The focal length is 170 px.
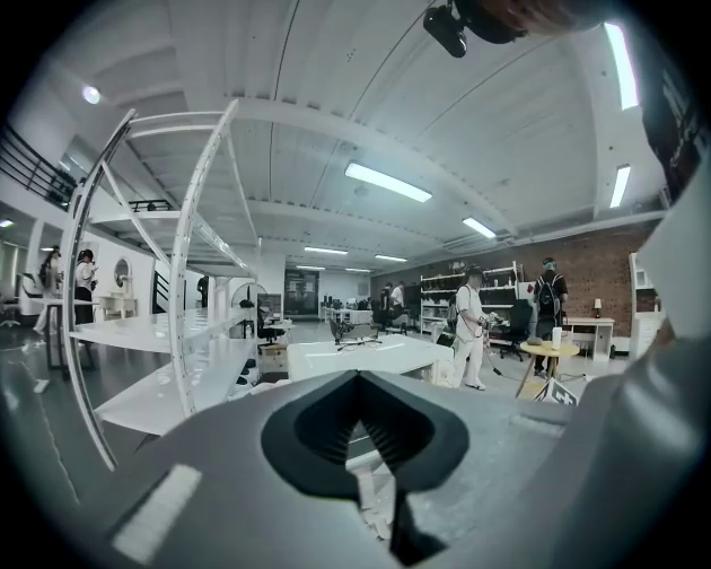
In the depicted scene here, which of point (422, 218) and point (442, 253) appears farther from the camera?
point (442, 253)

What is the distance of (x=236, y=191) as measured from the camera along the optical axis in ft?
2.847

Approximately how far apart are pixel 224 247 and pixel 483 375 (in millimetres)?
3393

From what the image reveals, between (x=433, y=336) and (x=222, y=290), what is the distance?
3215 mm

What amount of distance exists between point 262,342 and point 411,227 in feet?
13.747

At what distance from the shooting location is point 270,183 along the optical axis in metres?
2.199

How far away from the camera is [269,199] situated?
8.631 ft

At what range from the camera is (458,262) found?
4.302m

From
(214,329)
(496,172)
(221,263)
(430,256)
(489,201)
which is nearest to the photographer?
(214,329)

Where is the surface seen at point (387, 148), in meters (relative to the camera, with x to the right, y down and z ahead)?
(0.337, -1.416, 1.482)

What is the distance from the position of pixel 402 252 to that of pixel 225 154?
468.0 cm

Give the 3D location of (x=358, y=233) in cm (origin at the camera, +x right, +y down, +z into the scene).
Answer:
(7.1, -127.6, 411.7)

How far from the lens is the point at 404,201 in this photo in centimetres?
275.4

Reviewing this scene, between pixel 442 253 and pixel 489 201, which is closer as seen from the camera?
pixel 489 201

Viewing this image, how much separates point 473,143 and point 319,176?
78.14 inches

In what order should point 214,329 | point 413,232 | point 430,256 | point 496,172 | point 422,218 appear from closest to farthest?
1. point 214,329
2. point 496,172
3. point 422,218
4. point 413,232
5. point 430,256

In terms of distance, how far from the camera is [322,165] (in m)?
1.931

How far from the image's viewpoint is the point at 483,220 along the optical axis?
303.0cm

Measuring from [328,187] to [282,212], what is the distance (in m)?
1.043

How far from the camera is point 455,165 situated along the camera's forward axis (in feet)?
5.703

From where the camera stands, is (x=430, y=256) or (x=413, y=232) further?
(x=430, y=256)

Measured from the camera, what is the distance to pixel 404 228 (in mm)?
3886

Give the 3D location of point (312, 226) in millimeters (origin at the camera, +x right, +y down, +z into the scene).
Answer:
(-996, -1340, 3731)
